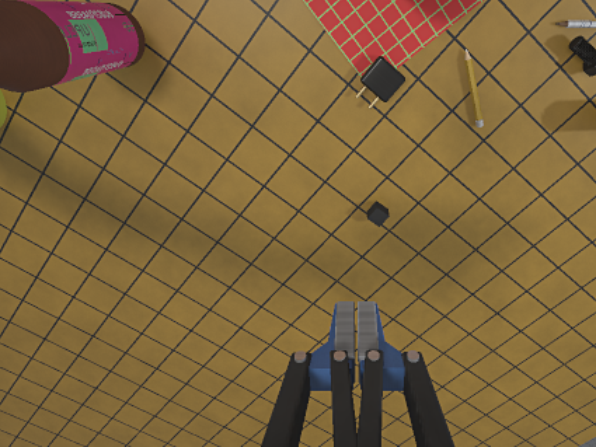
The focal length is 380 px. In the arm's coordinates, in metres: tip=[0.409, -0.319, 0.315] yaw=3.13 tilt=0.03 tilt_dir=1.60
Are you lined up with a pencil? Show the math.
Pencil: at (473, 90)
Spot straight below the gripper: (354, 129)
Offset right in the picture ≈ 0.134 m
Offset up in the picture ≈ 0.046 m
Picture right, in the arm's axes = (cos(yaw), sin(yaw)) = (cos(3.13), sin(3.13)) = (-1.000, 0.012)
Picture up, in the arm's axes = (-sin(yaw), cos(yaw)) = (-0.012, -1.000)
Move = offset right * picture right + offset up * picture up = 0.134 * (-1.000, 0.012) + 0.046 * (-0.012, -1.000) = (-0.135, -0.044) m
Target = tip + move = (0.409, -0.319) + (-0.135, -0.044) = (0.274, -0.363) m
Distance to move = sqrt((-0.135)^2 + (-0.044)^2) = 0.142 m
Lined up (within 0.02 m)? 0.142 >= 0.02, so no
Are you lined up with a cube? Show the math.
Cube: at (377, 213)
Spot straight below the gripper: (354, 129)
Offset right in the picture ≈ 0.029 m
Offset up in the picture ≈ -0.104 m
Picture right, in the arm's axes = (cos(yaw), sin(yaw)) = (cos(3.13), sin(3.13)) = (-1.000, 0.012)
Picture up, in the arm's axes = (-sin(yaw), cos(yaw)) = (-0.012, -1.000)
Move = offset right * picture right + offset up * picture up = 0.029 * (-1.000, 0.012) + (-0.104) * (-0.012, -1.000) = (-0.028, 0.104) m
Target = tip + move = (0.409, -0.319) + (-0.028, 0.104) = (0.381, -0.215) m
Distance to move = sqrt((-0.028)^2 + 0.104^2) = 0.108 m
Lined up (within 0.02 m)? 0.108 >= 0.02, so no
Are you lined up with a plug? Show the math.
Plug: at (380, 80)
Spot straight below the gripper: (354, 129)
Offset right in the picture ≈ 0.029 m
Offset up in the picture ≈ 0.059 m
Picture right, in the arm's axes = (cos(yaw), sin(yaw)) = (cos(3.13), sin(3.13)) = (-1.000, 0.012)
Picture up, in the arm's axes = (-sin(yaw), cos(yaw)) = (-0.012, -1.000)
Move = offset right * picture right + offset up * picture up = 0.029 * (-1.000, 0.012) + 0.059 * (-0.012, -1.000) = (-0.030, -0.059) m
Target = tip + move = (0.409, -0.319) + (-0.030, -0.059) = (0.379, -0.378) m
Distance to move = sqrt((-0.030)^2 + (-0.059)^2) = 0.066 m
Lined up (within 0.02 m)? 0.066 >= 0.02, so no
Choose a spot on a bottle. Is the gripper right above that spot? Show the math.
Bottle: at (25, 44)
Spot straight below the gripper: (354, 129)
Offset right in the picture ≈ -0.231 m
Offset up in the picture ≈ 0.110 m
Picture right, in the arm's axes = (cos(yaw), sin(yaw)) = (cos(3.13), sin(3.13)) = (-1.000, 0.012)
Picture up, in the arm's axes = (-sin(yaw), cos(yaw)) = (-0.012, -1.000)
Move = offset right * picture right + offset up * picture up = -0.231 * (-1.000, 0.012) + 0.110 * (-0.012, -1.000) = (0.230, -0.113) m
Target = tip + move = (0.409, -0.319) + (0.230, -0.113) = (0.639, -0.432) m
Distance to move = sqrt(0.230^2 + (-0.113)^2) = 0.256 m
Lined up (within 0.02 m)? 0.256 >= 0.02, so no
